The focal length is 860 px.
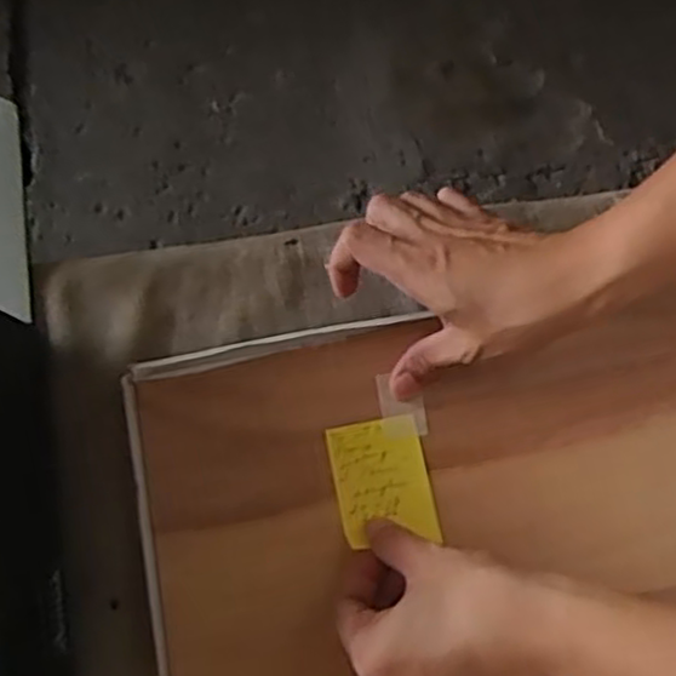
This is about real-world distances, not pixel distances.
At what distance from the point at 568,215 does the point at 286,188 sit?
0.933m

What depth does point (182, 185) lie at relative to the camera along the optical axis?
4.745 ft

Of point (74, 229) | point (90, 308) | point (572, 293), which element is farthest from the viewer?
point (74, 229)

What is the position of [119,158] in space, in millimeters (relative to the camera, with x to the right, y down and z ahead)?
(-369, -305, 1470)

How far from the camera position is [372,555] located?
44.9cm

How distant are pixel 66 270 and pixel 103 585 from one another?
0.192 meters

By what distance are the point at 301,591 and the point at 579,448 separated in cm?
17.2

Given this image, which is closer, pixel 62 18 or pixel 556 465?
pixel 556 465

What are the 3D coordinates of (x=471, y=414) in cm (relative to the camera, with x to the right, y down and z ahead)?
(7.7, 4.4, 48.7)

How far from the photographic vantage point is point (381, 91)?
1476 mm

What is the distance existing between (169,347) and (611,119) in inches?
51.00

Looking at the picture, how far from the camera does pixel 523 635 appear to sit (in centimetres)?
35.9

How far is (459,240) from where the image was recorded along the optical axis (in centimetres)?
45.2

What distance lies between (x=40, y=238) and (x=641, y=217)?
1168 millimetres

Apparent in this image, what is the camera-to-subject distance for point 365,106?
1.461 metres

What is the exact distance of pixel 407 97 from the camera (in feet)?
4.801

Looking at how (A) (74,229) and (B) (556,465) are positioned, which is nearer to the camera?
(B) (556,465)

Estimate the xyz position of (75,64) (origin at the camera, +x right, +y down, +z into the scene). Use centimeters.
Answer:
(-45.9, -48.0, 152.7)

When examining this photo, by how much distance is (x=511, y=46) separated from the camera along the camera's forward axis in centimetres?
153.1

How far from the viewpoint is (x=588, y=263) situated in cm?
41.2

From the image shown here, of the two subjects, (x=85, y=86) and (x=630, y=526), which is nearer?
(x=630, y=526)

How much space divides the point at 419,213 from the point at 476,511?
6.62 inches

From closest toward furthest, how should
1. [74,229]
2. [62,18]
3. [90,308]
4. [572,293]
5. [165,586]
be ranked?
[572,293], [165,586], [90,308], [74,229], [62,18]
